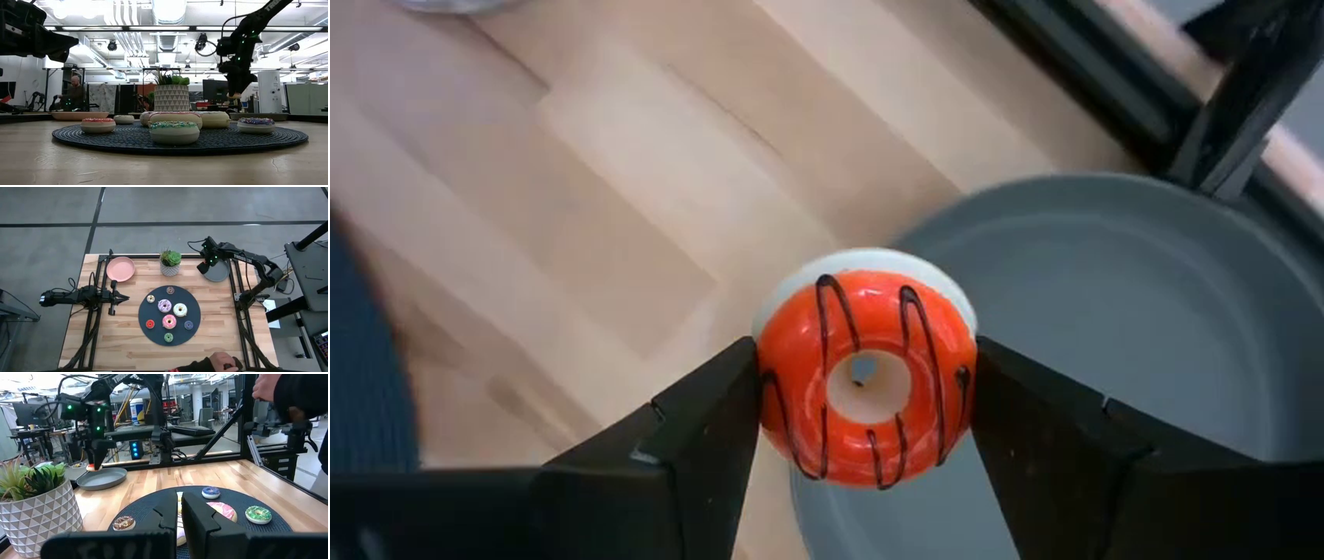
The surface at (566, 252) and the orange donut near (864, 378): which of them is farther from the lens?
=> surface at (566, 252)
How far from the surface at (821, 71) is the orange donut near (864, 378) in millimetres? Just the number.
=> 132
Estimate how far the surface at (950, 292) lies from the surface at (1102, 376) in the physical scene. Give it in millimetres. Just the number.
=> 128
